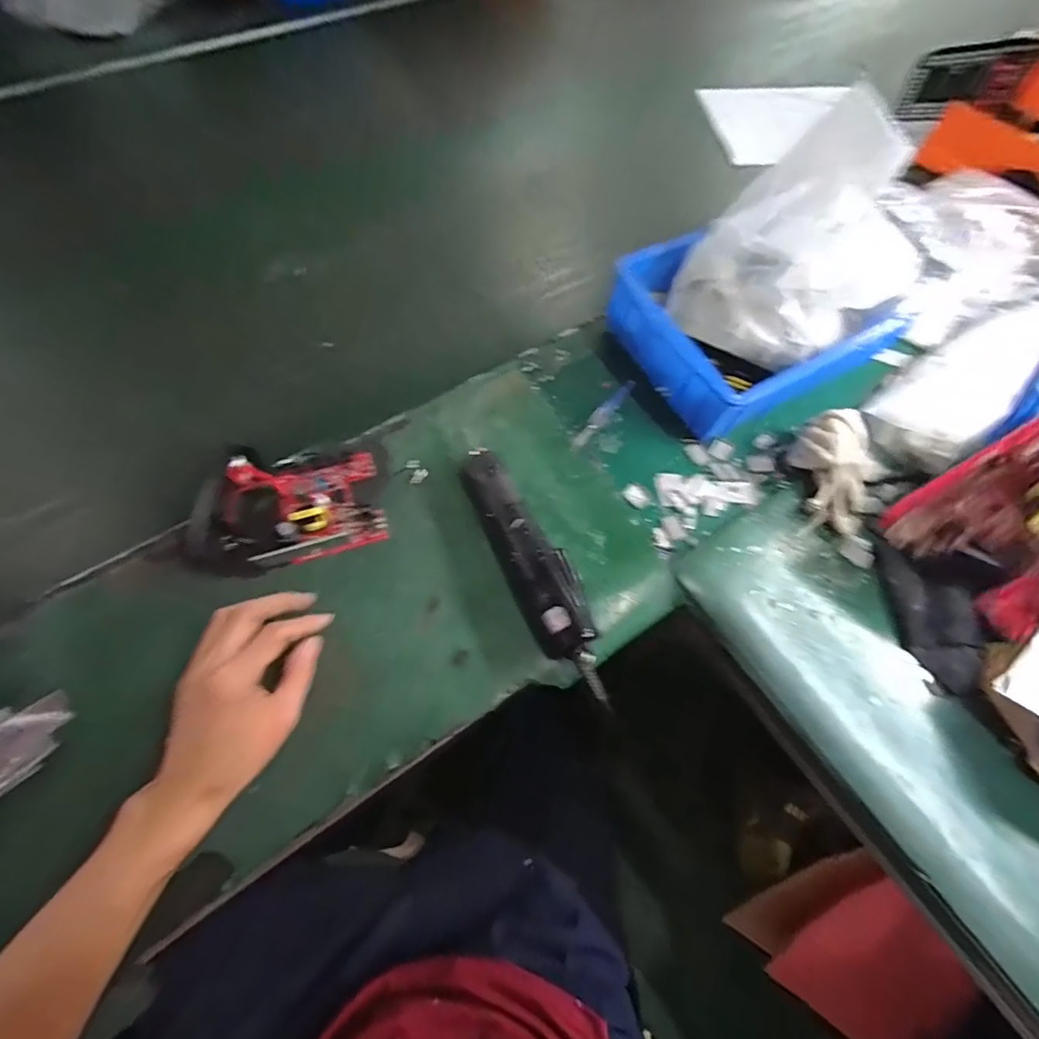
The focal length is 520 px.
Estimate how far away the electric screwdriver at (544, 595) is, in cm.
45.5
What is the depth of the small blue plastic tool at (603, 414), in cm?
54.9
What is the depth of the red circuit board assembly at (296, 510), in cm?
46.0
